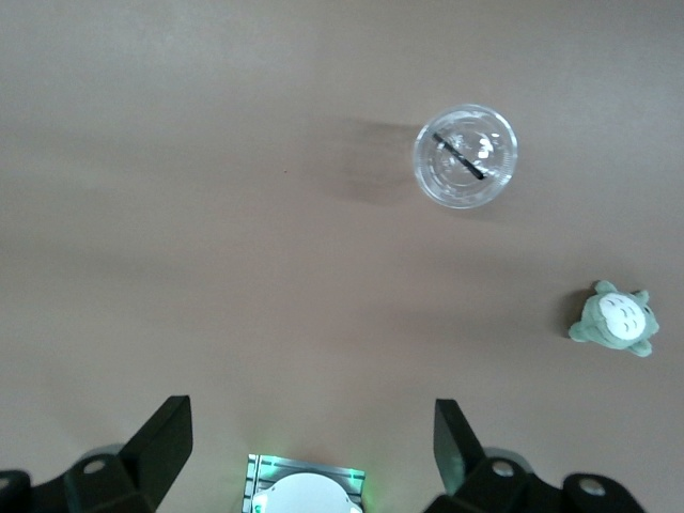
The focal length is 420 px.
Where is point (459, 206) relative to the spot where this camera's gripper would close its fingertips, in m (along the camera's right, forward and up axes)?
(0.124, 0.246, 0.111)

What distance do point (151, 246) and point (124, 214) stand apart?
55 millimetres

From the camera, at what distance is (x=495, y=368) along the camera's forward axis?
62.5cm

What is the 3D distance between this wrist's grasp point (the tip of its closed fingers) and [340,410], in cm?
52.3

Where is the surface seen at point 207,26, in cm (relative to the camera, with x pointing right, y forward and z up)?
(-16.4, 49.2, 27.9)

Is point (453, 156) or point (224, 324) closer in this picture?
point (453, 156)

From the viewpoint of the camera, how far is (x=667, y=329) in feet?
1.967

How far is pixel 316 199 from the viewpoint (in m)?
0.553

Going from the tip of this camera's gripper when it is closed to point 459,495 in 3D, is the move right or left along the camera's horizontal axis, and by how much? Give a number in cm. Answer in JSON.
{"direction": "right", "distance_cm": 3.7}

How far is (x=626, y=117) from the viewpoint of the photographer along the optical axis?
0.514m

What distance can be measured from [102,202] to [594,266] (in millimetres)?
685

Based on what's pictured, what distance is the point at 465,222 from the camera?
1.833ft

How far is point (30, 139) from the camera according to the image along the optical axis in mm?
536

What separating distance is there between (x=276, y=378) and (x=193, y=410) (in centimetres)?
15.0

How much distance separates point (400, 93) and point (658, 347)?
20.92 inches

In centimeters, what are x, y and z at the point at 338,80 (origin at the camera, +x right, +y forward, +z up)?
(-0.8, 50.8, 21.9)

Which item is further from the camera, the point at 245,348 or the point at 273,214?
the point at 245,348

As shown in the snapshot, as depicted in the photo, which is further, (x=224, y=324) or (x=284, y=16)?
(x=224, y=324)

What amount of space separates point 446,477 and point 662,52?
1.943ft

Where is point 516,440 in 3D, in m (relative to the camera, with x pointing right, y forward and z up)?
(0.278, 0.664, -0.296)

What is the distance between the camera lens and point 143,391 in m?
0.651

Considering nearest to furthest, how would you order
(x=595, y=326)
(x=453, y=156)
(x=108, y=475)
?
(x=108, y=475)
(x=453, y=156)
(x=595, y=326)

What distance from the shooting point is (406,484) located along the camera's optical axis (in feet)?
2.282

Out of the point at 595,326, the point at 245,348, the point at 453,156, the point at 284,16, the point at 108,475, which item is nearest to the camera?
the point at 108,475

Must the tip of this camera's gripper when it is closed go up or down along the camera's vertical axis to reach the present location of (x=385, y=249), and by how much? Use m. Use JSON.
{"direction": "up", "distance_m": 0.072}

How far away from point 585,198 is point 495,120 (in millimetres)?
246

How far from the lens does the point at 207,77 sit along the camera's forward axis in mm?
509
